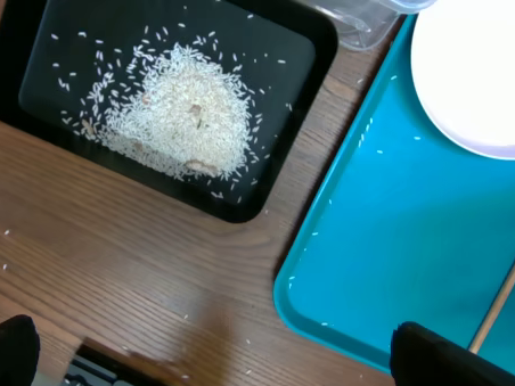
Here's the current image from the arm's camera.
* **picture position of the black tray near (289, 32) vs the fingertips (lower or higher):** Higher.
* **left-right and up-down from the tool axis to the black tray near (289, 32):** 6.5 centimeters right, then 6.7 centimeters up.
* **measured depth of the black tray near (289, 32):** 32.6 centimeters.
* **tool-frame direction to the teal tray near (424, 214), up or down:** Down.
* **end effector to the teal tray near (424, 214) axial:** 24.0 centimeters.
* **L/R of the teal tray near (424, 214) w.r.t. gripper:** Right.
